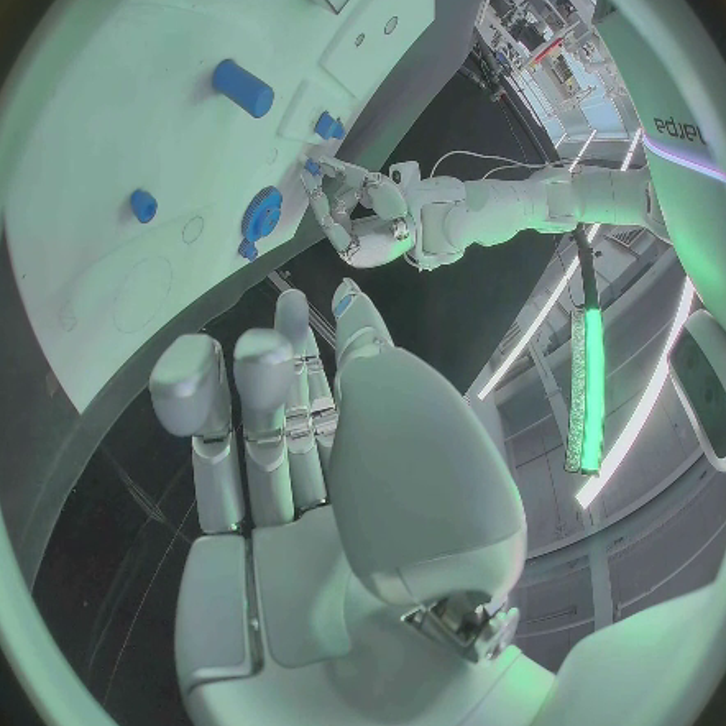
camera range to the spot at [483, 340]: 45.0 in
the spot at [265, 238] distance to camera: 12.3 in
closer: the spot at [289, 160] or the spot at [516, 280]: the spot at [289, 160]
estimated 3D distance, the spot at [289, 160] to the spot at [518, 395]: 124.7 in
